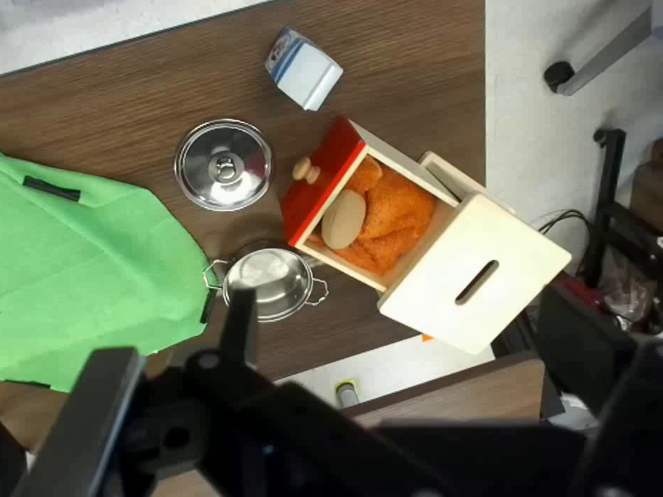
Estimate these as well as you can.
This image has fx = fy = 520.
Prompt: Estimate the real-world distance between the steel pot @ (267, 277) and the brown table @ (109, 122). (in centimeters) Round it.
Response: Around 23 cm

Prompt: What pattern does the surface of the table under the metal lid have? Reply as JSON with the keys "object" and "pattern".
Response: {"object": "table", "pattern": "wood grain"}

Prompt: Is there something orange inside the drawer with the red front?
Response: Yes, there is a fuzzy orange cloth-like item inside the drawer.

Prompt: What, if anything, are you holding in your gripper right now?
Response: I don't appear to be holding anything in my gripper.

